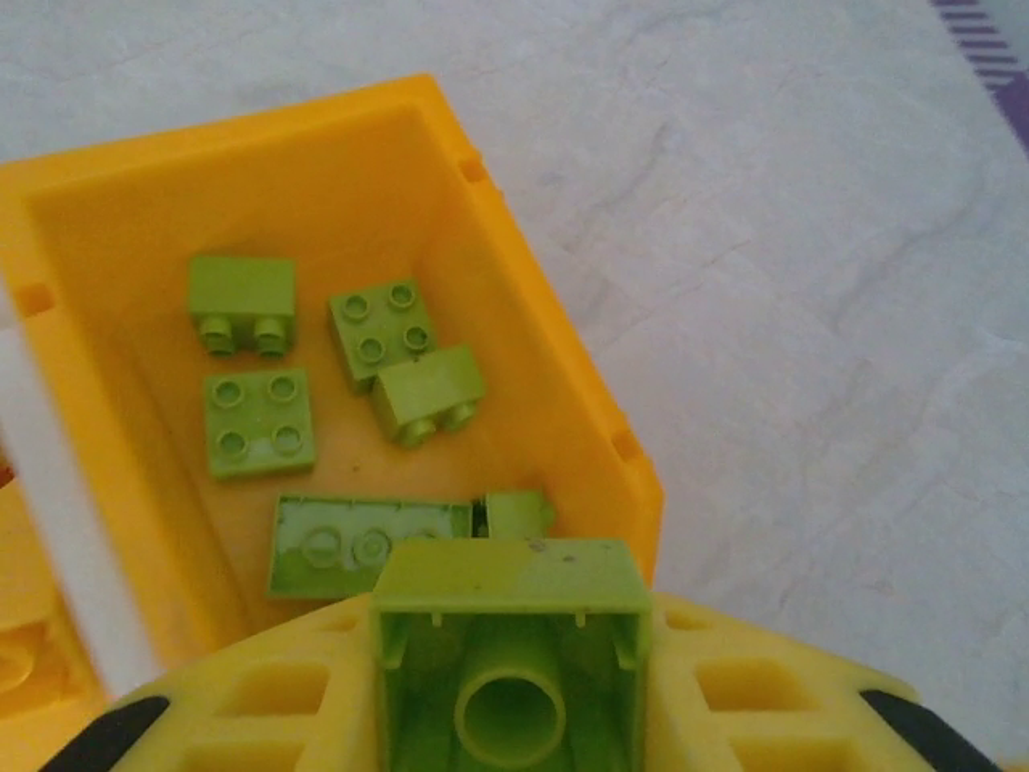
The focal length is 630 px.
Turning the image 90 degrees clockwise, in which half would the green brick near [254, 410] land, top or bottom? top
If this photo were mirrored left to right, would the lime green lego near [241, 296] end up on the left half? no
